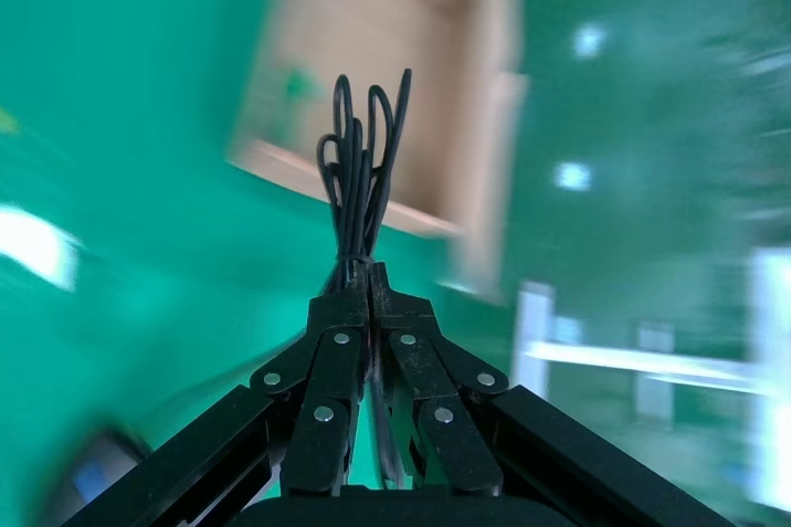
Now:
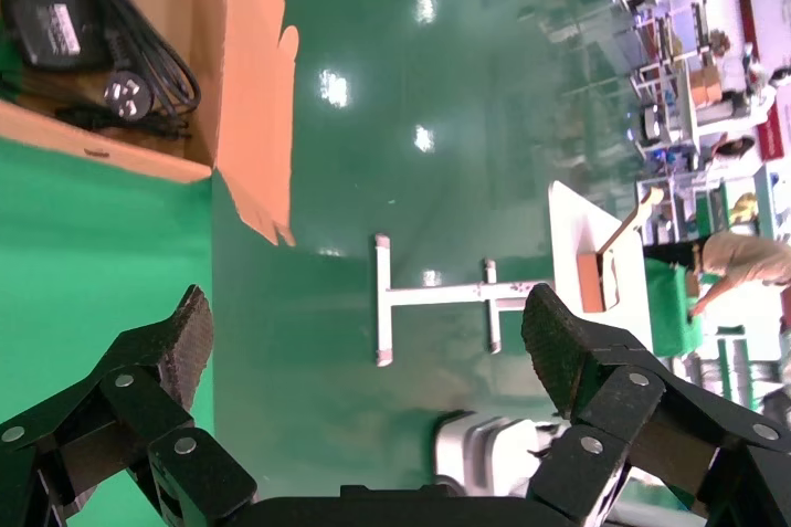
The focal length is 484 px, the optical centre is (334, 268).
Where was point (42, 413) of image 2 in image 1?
on the gripper
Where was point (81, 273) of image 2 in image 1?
hidden
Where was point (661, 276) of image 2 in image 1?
out of view
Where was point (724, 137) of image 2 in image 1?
out of view
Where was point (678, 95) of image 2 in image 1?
out of view
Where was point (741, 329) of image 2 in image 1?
out of view
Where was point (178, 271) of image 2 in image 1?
hidden
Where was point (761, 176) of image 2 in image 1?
out of view
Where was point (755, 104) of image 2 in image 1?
out of view
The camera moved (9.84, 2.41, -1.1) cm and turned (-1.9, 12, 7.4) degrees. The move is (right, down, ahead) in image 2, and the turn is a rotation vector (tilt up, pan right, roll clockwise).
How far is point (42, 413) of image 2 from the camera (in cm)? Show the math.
In image 1: it moves with the camera, so can't triangulate
Estimated depth ≈ 9.2 cm
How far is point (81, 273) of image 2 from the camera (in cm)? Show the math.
In image 1: hidden, so can't triangulate
Estimated depth ≈ 37.8 cm
